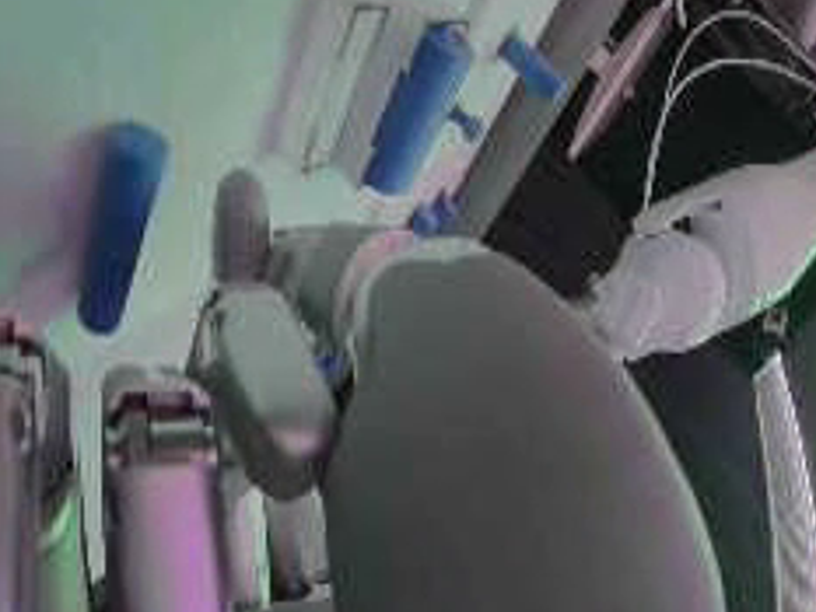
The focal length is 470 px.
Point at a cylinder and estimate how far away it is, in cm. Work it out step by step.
Location: (117, 225)
Edge pixels: (96, 334), (138, 125)
Span in pixels = sqrt((138 - 96)^2 + (334 - 125)^2) = 213 px
True span ≈ 5.3 cm
Depth = focal length * true span / span in pixels = 470 * 5.3 / 213 = 11.7 cm
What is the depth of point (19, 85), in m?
0.080
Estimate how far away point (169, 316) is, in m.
0.180
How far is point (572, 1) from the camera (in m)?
0.341
